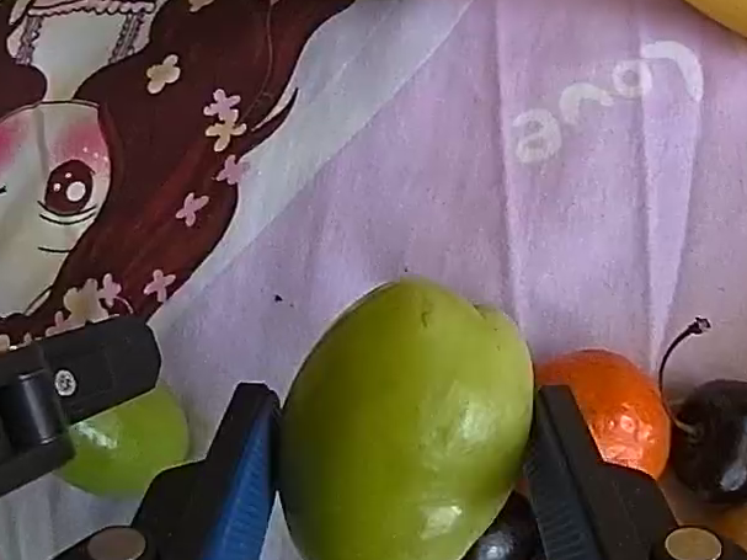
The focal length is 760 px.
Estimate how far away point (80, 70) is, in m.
0.252
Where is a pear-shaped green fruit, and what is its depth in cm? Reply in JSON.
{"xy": [404, 433], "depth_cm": 10.5}
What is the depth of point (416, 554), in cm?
10.5
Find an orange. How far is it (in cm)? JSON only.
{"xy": [615, 394], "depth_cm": 14.6}
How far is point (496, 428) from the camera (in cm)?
10.7
